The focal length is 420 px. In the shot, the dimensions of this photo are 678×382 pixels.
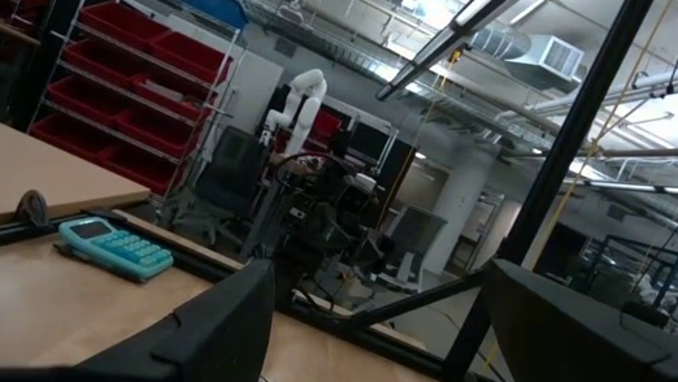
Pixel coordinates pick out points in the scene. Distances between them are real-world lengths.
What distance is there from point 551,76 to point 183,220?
348.8cm

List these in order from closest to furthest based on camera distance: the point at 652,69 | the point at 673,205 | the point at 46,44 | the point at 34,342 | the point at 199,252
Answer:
the point at 34,342 → the point at 199,252 → the point at 46,44 → the point at 652,69 → the point at 673,205

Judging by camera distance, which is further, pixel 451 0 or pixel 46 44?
pixel 451 0

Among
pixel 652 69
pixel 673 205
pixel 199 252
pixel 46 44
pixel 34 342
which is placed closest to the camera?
pixel 34 342

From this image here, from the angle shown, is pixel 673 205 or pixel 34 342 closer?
pixel 34 342

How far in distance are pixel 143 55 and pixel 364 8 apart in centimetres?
268.3

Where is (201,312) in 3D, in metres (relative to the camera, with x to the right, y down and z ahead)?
(-0.024, 0.021, 0.073)

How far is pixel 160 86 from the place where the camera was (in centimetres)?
324.8

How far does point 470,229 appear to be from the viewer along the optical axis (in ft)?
17.47

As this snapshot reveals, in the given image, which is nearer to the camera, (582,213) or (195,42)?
(195,42)

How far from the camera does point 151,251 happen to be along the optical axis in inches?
27.26

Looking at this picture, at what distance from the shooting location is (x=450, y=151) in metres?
5.43

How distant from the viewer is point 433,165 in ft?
17.77

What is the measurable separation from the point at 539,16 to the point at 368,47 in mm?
2002

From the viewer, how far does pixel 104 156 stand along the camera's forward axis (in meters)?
3.14

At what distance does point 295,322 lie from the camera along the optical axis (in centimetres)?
74.1

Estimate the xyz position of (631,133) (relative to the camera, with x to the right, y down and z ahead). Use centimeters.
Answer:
(319.6, -63.0, 454.1)

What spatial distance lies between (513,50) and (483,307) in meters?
3.65

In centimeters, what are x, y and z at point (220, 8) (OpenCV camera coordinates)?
(-95.8, -147.0, 343.0)

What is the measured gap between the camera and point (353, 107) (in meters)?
5.38

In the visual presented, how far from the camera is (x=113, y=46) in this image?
10.147 ft

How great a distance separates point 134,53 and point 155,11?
59.8 cm

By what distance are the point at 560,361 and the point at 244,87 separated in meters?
4.59
